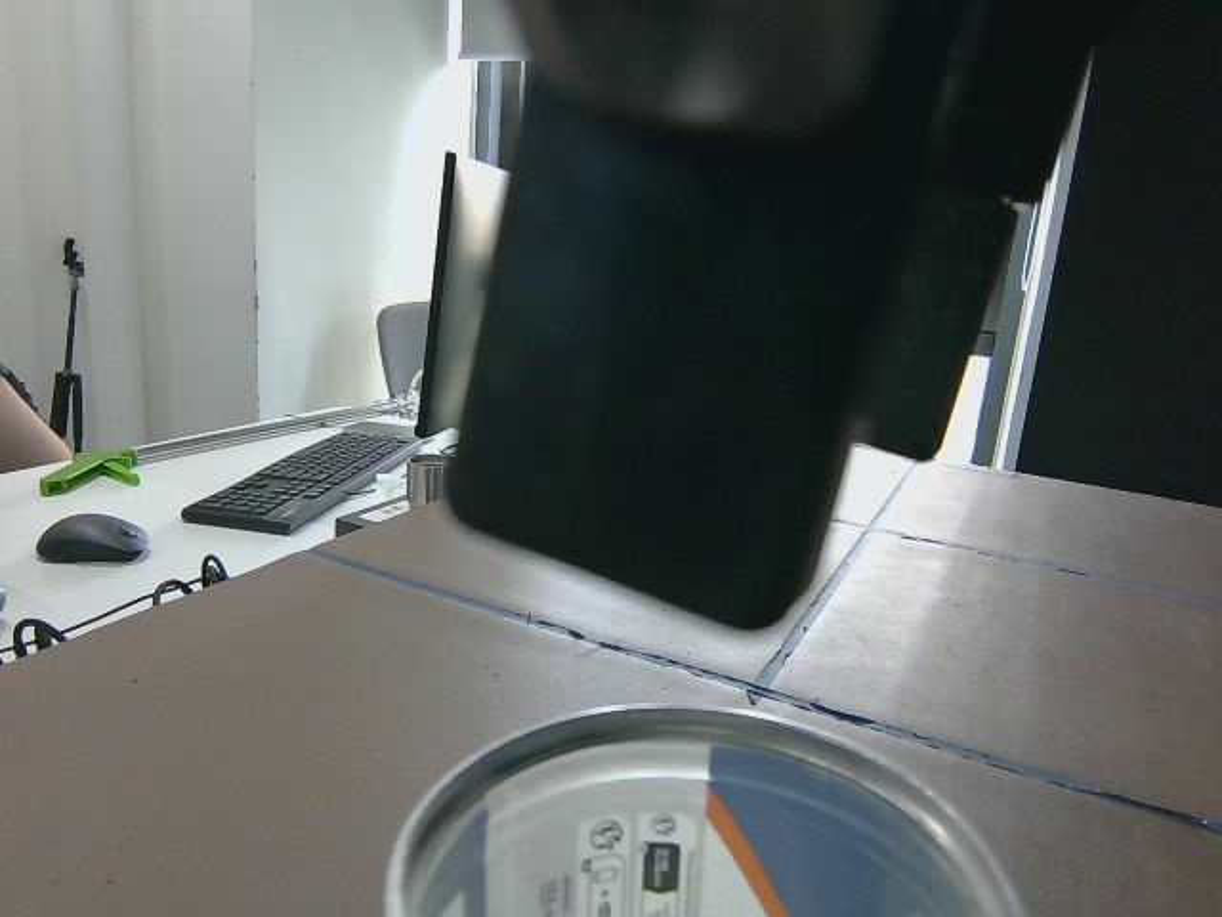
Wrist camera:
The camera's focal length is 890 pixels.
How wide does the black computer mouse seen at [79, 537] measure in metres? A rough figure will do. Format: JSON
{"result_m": 0.05}
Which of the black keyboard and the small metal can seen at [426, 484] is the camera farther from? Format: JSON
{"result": "black keyboard"}
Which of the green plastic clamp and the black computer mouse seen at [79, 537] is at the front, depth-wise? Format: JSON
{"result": "black computer mouse"}
